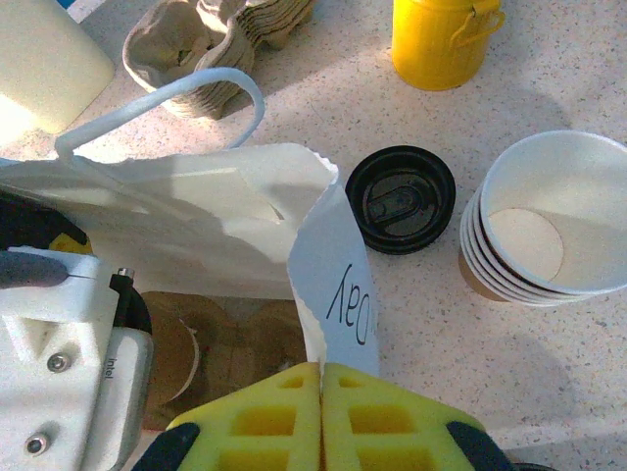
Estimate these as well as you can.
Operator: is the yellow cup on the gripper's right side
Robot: Yes
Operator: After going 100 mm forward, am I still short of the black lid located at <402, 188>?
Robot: Yes
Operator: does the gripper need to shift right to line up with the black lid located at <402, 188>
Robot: Yes
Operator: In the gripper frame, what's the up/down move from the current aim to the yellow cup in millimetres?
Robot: Up 83 mm
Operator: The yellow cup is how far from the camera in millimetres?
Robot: About 313 mm
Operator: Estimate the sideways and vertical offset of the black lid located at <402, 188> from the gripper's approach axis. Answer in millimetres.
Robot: Right 73 mm, then down 36 mm
